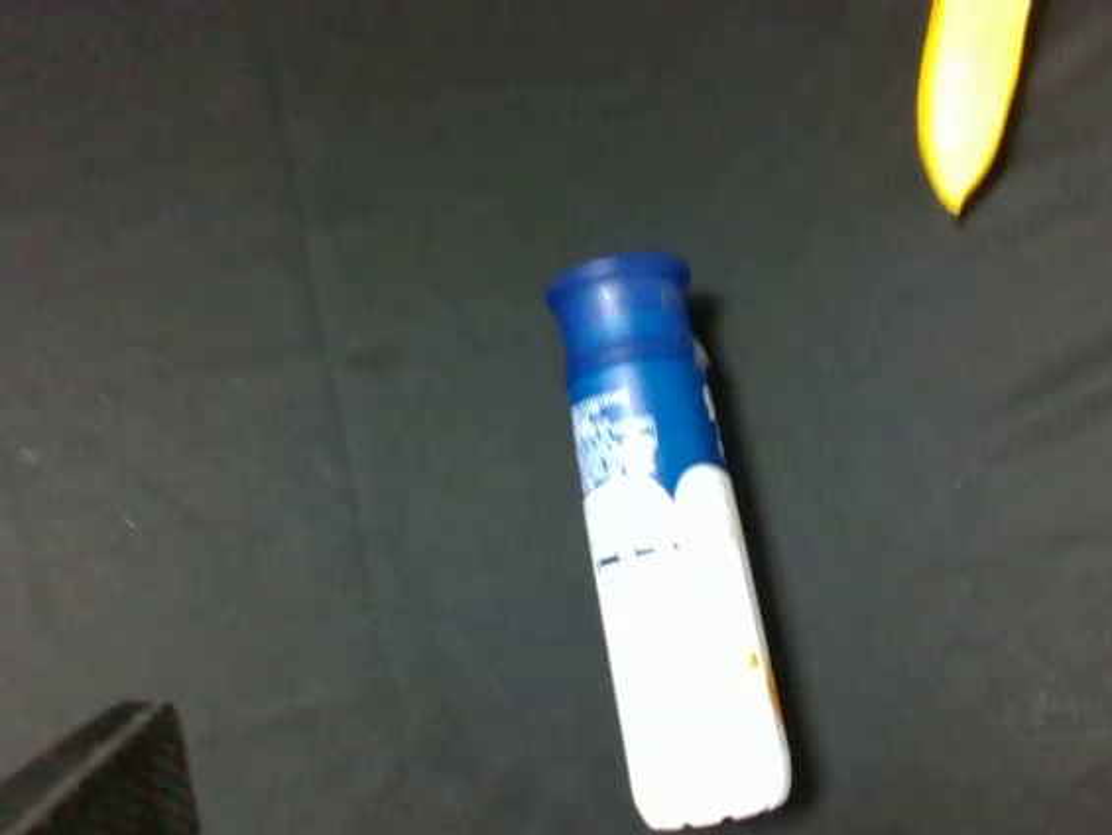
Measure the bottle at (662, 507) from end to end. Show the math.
Physical size ≈ 17.7 cm
Edges: (617, 255), (720, 822)
Size in pixels = √((720 - 617)² + (822 - 255)²) = 576 px
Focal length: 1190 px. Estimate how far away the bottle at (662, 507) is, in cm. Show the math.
Distance = focal length · physical size / size in pixels = 1190 · 17.7 / 576 = 36.6 cm
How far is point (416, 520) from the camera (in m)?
0.409
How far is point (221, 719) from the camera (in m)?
0.397
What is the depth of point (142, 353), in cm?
41.6
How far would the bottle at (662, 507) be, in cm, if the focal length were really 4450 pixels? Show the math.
Distance = focal length · physical size / size in pixels = 4450 · 17.7 / 576 = 136.7 cm
